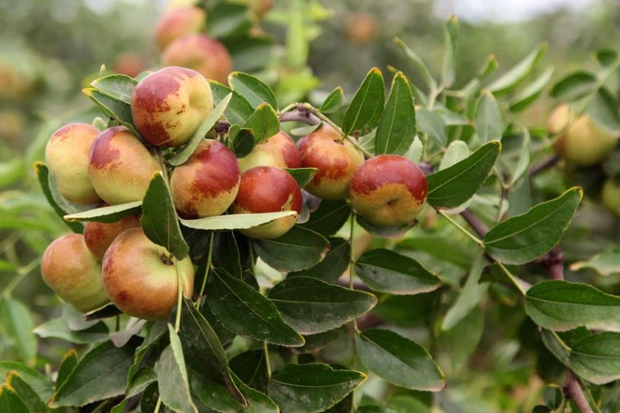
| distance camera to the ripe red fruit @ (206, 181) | 41.2 centimetres. |
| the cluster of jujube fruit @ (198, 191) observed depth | 41.3 centimetres. |
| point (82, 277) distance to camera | 45.9 centimetres. |
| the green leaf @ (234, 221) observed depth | 40.6 centimetres. |
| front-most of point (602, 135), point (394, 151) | Point (394, 151). |
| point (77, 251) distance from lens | 46.2 centimetres. |
